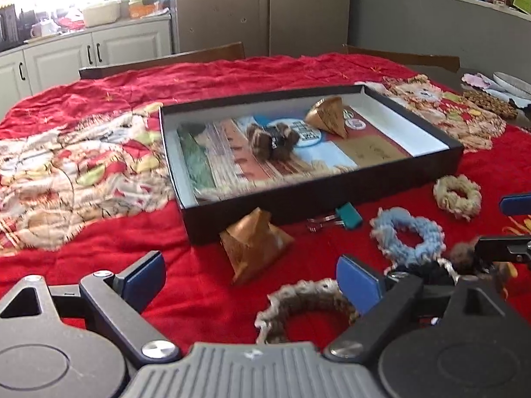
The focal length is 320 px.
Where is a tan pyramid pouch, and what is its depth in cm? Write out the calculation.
Pixel: (330, 116)
Opposite edges: (305, 121), (344, 117)
Span in pixels = √((344 - 305)² + (121 - 117)²) = 39 px
Real span ≈ 5.1 cm
Depth = focal length · real span / span in pixels = 320 · 5.1 / 39 = 41.8 cm
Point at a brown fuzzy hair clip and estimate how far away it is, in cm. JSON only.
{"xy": [272, 139], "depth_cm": 34.4}
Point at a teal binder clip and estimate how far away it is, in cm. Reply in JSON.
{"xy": [347, 218], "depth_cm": 27.6}
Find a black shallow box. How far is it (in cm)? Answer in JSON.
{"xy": [328, 194], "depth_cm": 27.7}
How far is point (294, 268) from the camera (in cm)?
23.9
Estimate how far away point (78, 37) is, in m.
1.511
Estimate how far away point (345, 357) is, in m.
0.058
